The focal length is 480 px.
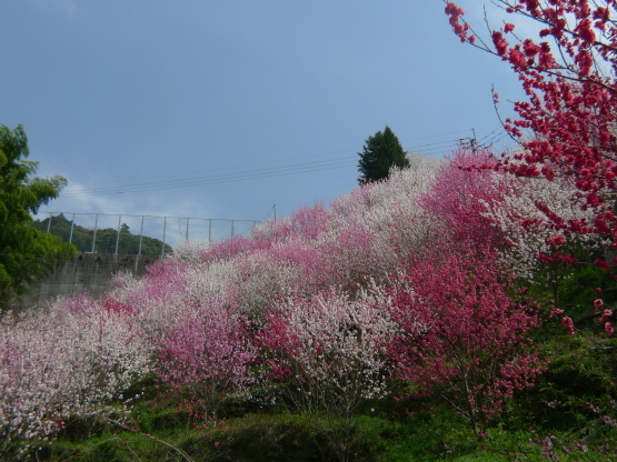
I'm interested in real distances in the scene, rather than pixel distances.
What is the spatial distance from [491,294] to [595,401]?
2343 mm

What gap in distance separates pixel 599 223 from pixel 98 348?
44.7 ft

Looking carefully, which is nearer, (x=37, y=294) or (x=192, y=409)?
(x=192, y=409)

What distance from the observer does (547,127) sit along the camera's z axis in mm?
4696

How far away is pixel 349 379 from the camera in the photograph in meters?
10.8

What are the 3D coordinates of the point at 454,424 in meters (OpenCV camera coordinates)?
(2.77, 3.69, 8.88)

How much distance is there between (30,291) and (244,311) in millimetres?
11600

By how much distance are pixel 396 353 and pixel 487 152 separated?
37.8ft

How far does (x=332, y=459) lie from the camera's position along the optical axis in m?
9.93

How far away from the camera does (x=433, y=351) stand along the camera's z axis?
29.4 ft

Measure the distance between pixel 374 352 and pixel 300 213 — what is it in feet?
61.5

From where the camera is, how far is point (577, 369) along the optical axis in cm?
824

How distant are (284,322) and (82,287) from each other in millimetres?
18780

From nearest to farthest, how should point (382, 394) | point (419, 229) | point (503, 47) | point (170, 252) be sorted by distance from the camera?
point (503, 47) → point (382, 394) → point (419, 229) → point (170, 252)

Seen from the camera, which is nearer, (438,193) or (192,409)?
(192,409)

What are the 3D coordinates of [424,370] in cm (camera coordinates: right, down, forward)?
(228, 274, 923)

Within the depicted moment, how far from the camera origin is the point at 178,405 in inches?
518

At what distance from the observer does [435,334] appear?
8.72 meters

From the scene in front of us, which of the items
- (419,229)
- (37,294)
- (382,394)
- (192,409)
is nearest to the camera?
(382,394)

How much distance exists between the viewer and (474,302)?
840 centimetres

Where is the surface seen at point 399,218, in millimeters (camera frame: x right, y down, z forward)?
(3223, -449, 16578)

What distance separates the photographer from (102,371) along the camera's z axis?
13914 millimetres

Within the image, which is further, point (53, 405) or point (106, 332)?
point (106, 332)
